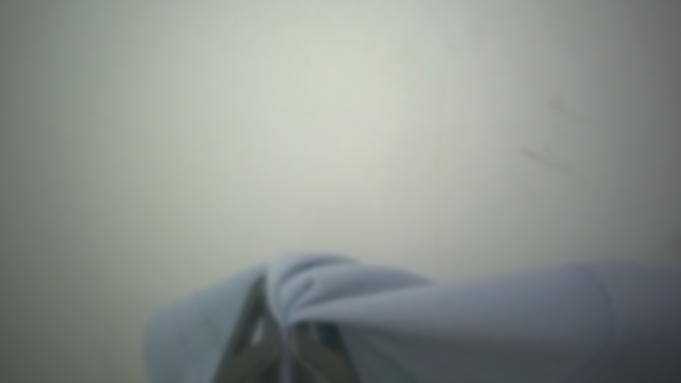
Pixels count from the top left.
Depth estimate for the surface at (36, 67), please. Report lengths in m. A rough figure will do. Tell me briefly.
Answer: Maybe 0.22 m.
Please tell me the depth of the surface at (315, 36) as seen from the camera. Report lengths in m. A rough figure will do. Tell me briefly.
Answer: I'd say 0.23 m.
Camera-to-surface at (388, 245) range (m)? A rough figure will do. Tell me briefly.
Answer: About 0.24 m.
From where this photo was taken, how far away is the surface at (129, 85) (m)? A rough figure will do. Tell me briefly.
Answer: 0.22 m from the camera.
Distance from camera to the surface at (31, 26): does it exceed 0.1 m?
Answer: yes
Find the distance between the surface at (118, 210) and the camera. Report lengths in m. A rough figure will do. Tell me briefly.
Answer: The camera is 0.23 m from the surface at (118, 210).
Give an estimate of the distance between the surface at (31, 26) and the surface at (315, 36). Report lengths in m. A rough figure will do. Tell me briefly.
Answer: Straight line: 0.15 m.
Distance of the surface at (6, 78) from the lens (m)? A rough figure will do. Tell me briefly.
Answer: About 0.22 m.
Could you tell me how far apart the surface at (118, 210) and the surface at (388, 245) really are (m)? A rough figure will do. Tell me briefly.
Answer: Straight line: 0.15 m.
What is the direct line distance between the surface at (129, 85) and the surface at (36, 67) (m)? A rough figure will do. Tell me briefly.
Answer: Roughly 0.05 m.
